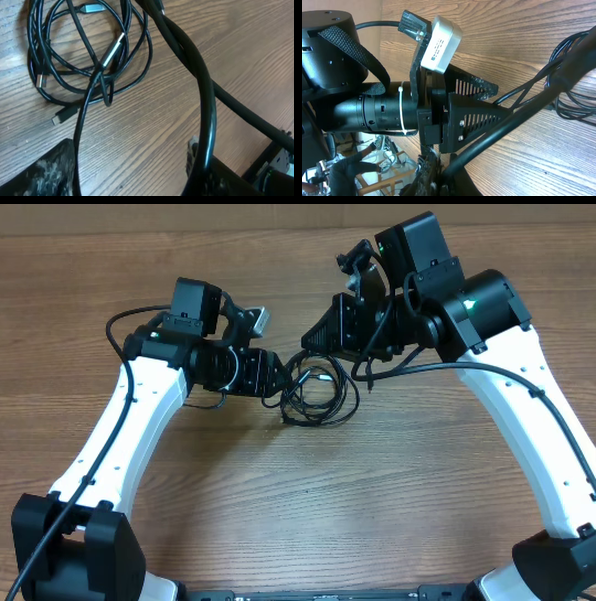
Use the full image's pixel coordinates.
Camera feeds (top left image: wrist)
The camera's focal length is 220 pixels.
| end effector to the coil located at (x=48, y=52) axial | 13.6 cm |
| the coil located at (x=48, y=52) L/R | left |
